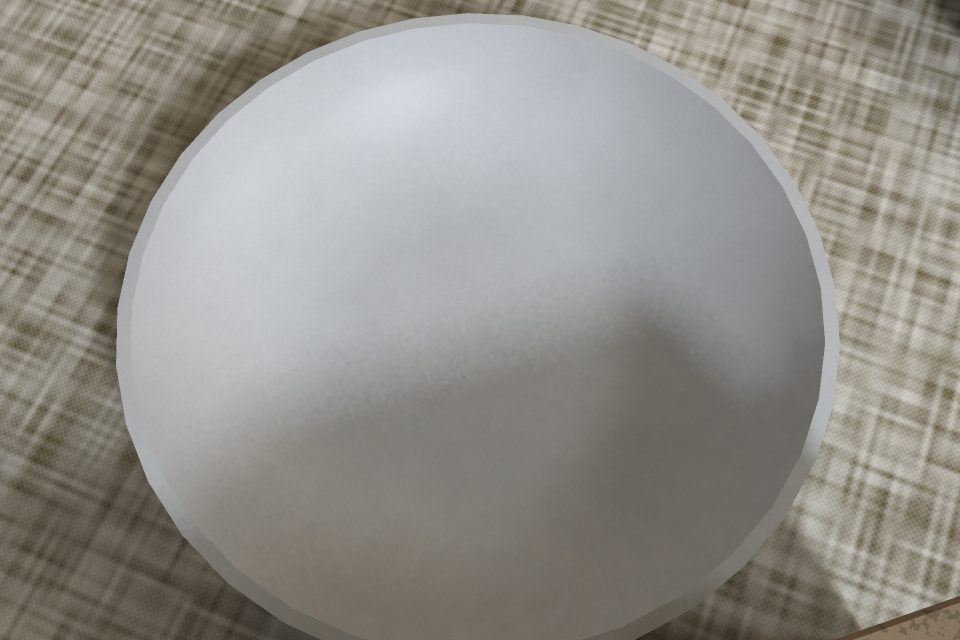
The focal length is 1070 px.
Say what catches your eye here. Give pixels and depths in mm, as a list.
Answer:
- bowl (477, 337): 248 mm

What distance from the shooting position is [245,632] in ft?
0.74

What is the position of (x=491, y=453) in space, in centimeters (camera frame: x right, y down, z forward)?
(0.3, 2.9, 23.6)

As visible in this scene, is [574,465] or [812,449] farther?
[574,465]

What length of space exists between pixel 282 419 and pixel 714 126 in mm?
118

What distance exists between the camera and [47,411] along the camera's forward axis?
0.804 ft

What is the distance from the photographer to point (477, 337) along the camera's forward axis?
0.25m

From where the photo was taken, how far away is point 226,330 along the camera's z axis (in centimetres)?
24.0

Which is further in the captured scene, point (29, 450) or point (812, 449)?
point (29, 450)

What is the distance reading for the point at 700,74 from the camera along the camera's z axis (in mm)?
283

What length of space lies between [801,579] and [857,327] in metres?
0.06

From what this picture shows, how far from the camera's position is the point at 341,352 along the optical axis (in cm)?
24.6

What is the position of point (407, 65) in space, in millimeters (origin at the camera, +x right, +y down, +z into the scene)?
(-17, -61, 257)

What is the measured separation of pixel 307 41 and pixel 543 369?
0.375 feet

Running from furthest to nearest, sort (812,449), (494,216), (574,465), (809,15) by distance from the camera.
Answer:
(809,15) → (494,216) → (574,465) → (812,449)

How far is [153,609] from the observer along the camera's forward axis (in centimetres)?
22.7

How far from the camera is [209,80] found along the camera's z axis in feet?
0.93

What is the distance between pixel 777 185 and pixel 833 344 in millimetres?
39
